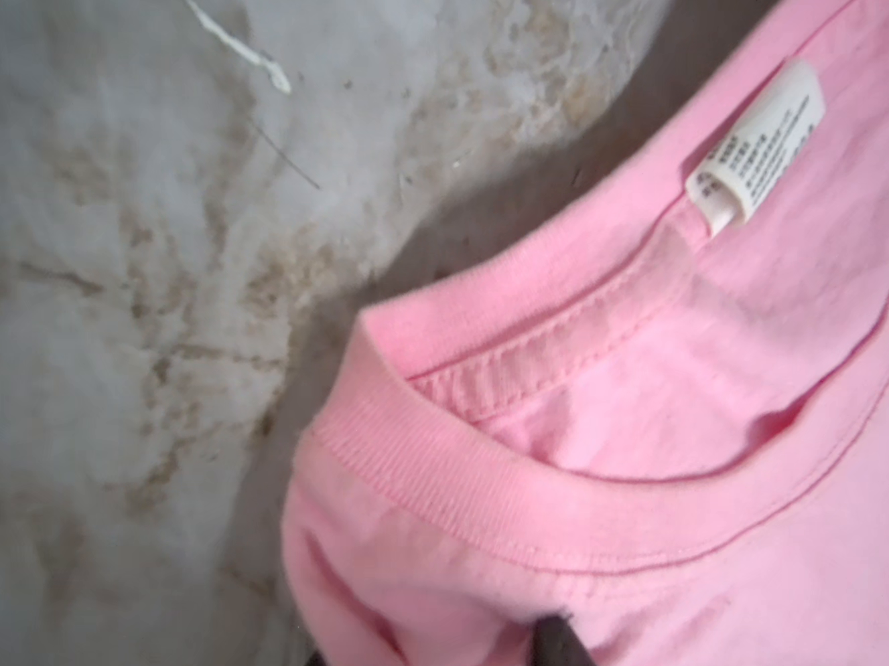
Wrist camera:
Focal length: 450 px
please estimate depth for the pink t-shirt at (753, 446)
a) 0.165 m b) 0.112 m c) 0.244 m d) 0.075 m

b

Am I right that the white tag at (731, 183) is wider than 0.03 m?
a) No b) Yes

a

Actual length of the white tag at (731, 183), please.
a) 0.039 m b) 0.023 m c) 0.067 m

a

